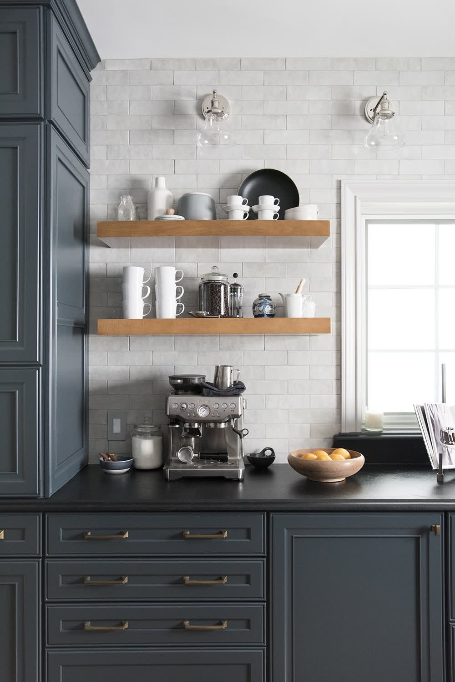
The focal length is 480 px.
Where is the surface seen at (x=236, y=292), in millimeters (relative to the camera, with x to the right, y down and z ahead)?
(42, -228, 2285)

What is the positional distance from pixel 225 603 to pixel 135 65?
2.47m

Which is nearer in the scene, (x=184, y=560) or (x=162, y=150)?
(x=184, y=560)

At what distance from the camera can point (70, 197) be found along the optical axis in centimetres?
210

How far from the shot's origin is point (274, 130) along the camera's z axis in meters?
2.40

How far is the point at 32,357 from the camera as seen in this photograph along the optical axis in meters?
1.80

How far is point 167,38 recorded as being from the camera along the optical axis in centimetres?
224

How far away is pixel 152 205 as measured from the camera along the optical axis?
7.54 feet

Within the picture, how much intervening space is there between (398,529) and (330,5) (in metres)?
2.13

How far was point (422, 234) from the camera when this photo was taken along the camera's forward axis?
2539 millimetres

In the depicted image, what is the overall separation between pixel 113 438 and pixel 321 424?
1042 mm

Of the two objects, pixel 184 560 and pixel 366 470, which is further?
pixel 366 470

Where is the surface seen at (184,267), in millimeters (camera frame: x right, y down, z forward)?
(-212, -369, 2402)

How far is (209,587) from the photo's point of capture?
5.84ft

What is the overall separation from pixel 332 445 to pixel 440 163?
1507 mm

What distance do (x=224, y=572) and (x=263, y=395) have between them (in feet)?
2.85

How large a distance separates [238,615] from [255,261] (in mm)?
1547

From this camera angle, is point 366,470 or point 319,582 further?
point 366,470

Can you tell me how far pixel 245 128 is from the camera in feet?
7.88

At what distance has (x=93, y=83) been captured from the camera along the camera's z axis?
241 cm

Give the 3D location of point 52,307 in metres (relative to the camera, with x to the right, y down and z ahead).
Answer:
(-0.68, -0.13, 1.85)
